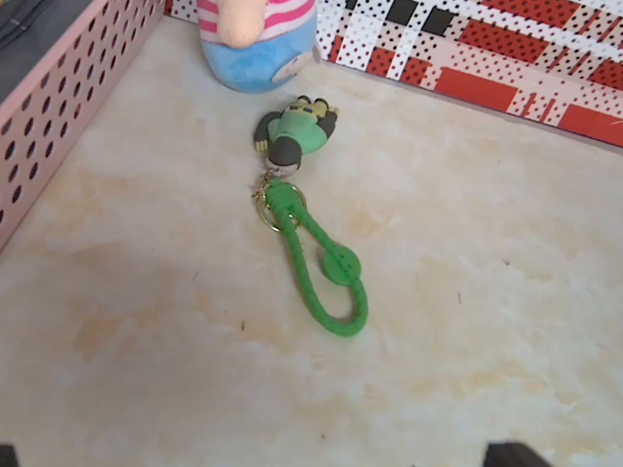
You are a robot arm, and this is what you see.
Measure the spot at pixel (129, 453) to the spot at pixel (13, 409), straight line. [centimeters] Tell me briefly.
~5.1 centimetres
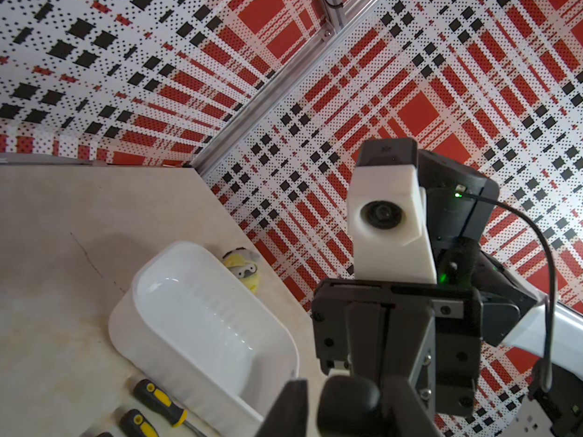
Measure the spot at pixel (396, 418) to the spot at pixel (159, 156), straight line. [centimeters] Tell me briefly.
~71.4 centimetres
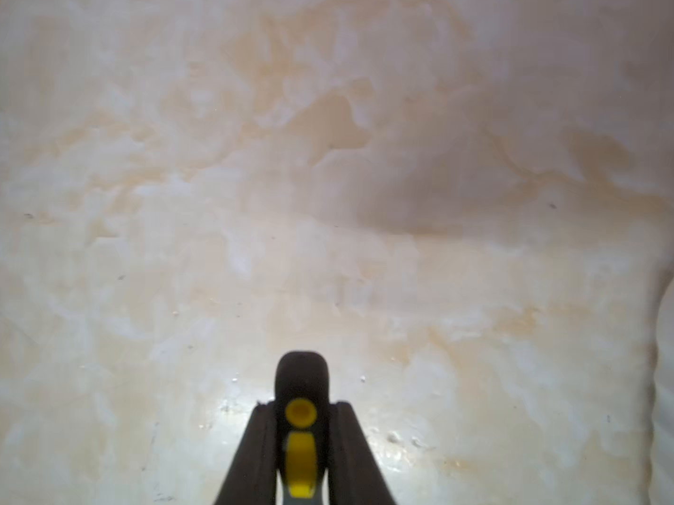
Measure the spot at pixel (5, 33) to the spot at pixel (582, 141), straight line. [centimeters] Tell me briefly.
~32.5 centimetres
